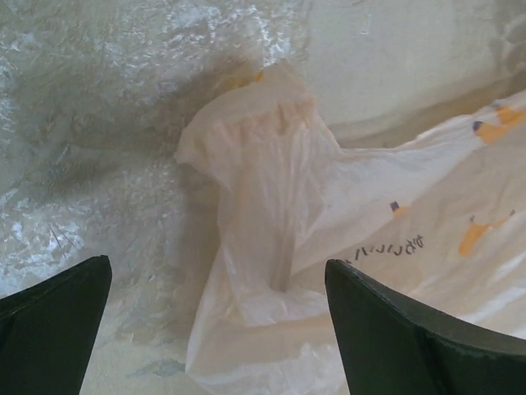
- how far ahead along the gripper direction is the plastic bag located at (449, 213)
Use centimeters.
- 7.8 centimetres
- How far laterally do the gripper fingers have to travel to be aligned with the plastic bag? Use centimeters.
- right by 15.4 centimetres
